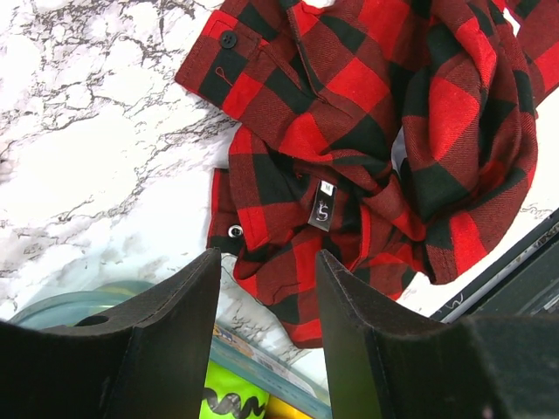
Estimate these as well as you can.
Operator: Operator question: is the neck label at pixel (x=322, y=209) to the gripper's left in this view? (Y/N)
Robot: N
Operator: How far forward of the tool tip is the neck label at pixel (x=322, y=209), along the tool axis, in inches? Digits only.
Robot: 3.1
